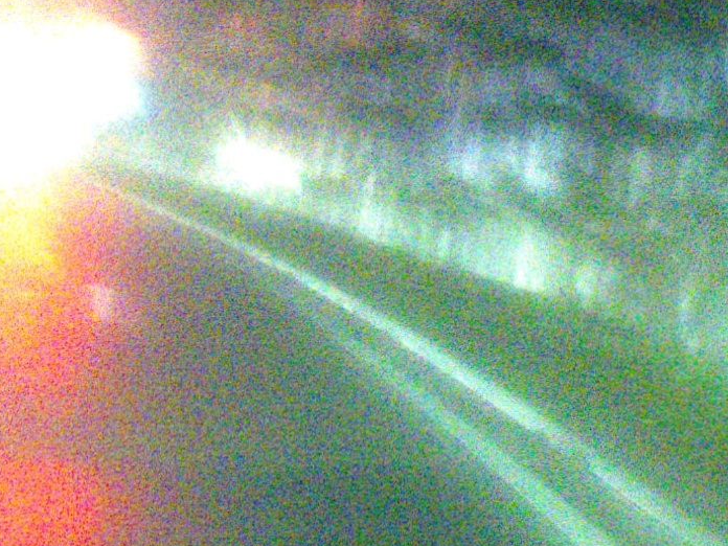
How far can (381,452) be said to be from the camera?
15252 millimetres

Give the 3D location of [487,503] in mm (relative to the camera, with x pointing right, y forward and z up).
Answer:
(471, 13715, -871)

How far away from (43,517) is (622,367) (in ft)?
19.3

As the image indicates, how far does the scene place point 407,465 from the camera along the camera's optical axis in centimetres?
1485

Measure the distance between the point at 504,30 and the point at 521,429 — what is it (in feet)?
43.4

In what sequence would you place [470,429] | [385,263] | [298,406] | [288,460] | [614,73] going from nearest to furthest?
1. [288,460]
2. [470,429]
3. [298,406]
4. [614,73]
5. [385,263]

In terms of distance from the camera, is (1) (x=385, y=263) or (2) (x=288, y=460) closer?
(2) (x=288, y=460)

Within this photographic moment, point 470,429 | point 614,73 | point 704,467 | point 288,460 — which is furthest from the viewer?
point 614,73

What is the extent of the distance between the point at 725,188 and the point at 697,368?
159 centimetres

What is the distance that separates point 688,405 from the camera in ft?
53.7

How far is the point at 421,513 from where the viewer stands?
13.0m

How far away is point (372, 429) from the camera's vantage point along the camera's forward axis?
16.5 meters

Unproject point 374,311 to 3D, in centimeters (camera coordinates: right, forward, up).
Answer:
(7, 2515, -27)

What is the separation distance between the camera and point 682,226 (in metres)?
21.3

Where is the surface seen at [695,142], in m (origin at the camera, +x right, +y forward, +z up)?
(1.91, 20.86, 0.75)

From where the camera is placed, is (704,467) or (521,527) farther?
(704,467)

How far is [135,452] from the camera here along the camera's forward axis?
593 inches

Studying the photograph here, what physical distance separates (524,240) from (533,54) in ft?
5.50

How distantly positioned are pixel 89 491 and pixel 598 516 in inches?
77.6

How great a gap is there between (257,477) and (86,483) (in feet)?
2.95

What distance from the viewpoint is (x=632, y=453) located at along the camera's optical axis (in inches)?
579

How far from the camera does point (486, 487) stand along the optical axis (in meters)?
14.5

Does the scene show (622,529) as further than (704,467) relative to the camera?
No
